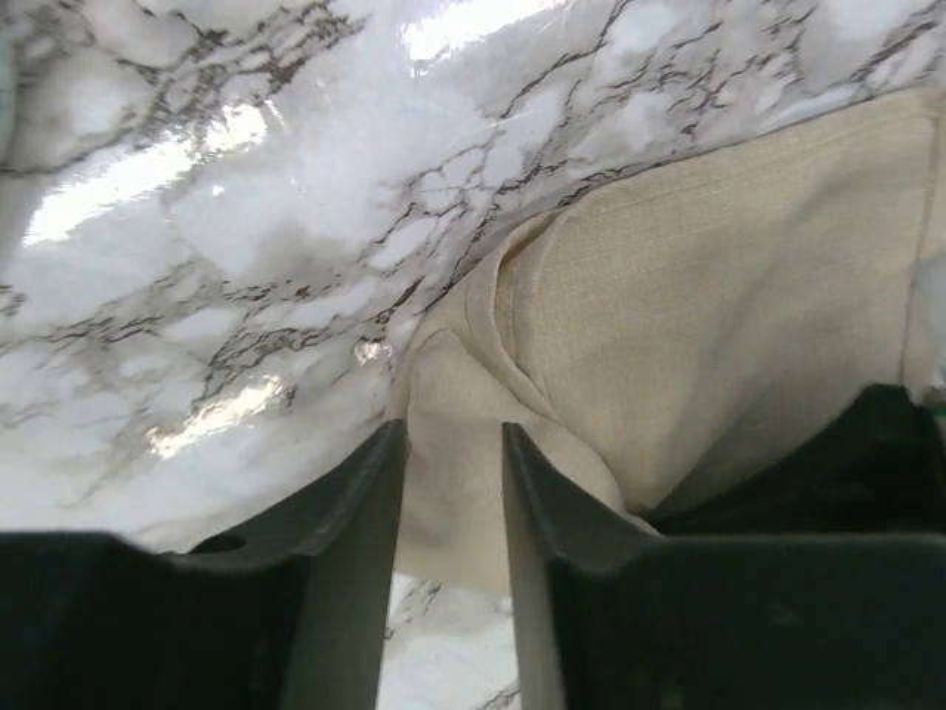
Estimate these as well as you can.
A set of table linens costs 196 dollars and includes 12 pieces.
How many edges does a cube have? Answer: A cube has 12 edges.
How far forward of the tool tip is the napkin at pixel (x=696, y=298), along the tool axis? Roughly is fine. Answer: Approx. 7 centimetres.
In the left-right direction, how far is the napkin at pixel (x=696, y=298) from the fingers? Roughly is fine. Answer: 9 centimetres to the right.
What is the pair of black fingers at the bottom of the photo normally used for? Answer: Gripping and picking things up
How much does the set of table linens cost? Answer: The set of table linens costs 196 dollars.
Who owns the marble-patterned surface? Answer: I can't tell from the photo who owns it.
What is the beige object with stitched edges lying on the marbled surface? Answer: It is a piece of folded cloth, such as a napkin.
